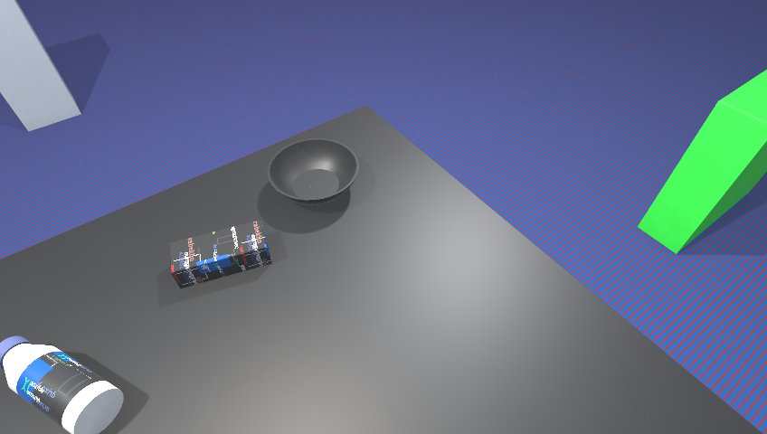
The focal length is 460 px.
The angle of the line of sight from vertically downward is 42°.
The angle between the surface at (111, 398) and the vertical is 0°.
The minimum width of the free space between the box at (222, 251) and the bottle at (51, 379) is 11.4 centimeters.
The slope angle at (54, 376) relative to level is 8°.
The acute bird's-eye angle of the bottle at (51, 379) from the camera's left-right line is 28°.
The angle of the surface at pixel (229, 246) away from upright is 90°.
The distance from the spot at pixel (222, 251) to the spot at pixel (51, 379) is 18.7 centimeters.
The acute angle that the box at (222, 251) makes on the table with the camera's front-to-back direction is 70°.
